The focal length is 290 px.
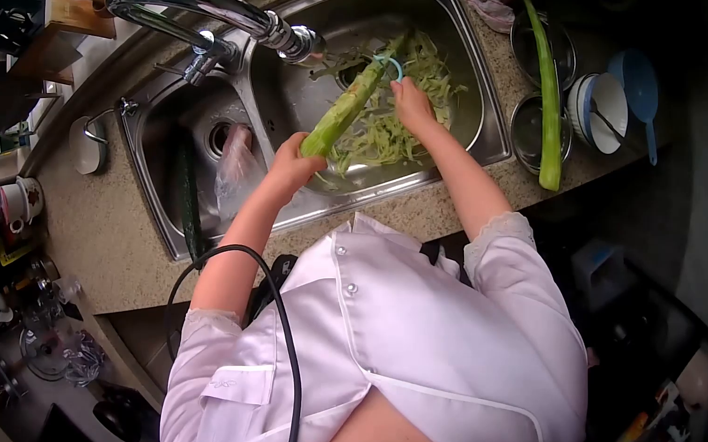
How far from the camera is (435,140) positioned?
0.431 metres

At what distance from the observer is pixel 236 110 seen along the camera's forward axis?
0.639m

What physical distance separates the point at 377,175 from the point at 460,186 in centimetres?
32.4

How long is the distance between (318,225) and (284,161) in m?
0.182

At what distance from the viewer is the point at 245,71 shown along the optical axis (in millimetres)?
480

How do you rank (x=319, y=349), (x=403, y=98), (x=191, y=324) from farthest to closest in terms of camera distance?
(x=403, y=98)
(x=191, y=324)
(x=319, y=349)

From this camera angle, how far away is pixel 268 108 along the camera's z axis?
0.629 m

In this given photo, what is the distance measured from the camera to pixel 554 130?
38.0 centimetres

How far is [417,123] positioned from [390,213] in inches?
6.58

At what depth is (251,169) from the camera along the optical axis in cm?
62.5

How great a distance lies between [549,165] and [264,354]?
488 millimetres

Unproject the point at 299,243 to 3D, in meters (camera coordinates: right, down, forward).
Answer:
(-0.106, 0.044, 0.553)

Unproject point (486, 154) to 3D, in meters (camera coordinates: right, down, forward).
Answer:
(0.288, -0.140, 0.566)

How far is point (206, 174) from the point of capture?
0.690 metres

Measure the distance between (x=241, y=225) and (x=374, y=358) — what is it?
255mm

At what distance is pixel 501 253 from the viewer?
0.291 metres

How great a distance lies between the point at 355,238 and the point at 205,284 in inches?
8.32

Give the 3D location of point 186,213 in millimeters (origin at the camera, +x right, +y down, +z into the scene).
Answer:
(-379, -14, 577)

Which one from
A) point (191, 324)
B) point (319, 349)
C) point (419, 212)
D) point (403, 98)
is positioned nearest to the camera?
point (319, 349)

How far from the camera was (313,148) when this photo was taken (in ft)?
1.395

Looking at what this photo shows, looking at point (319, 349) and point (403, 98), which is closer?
point (319, 349)

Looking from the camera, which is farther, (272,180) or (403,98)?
(403,98)
